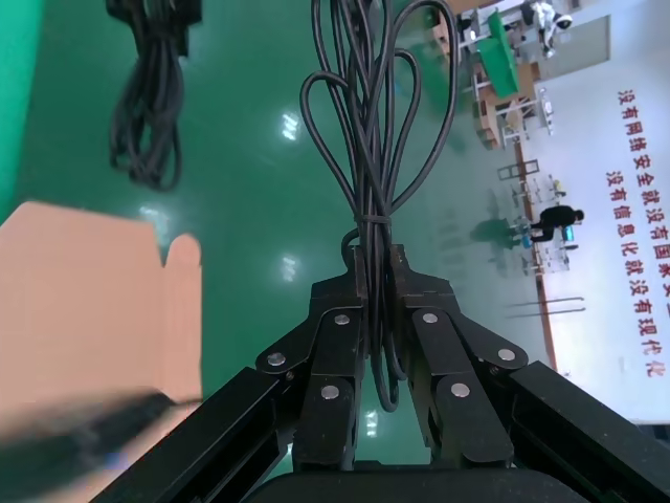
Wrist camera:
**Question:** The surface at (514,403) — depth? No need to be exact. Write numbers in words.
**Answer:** Ninety-two millimetres

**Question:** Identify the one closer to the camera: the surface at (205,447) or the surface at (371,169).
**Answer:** The surface at (205,447)

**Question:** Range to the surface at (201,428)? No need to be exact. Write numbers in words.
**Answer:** Eighty-three millimetres

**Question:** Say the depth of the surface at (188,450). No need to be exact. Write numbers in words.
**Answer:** Seventy-eight millimetres

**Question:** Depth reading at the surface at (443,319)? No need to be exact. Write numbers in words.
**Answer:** One hundred twelve millimetres

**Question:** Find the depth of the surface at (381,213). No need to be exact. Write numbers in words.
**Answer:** One hundred forty-four millimetres

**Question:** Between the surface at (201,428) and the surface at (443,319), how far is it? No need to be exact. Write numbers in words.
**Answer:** Sixty-one millimetres

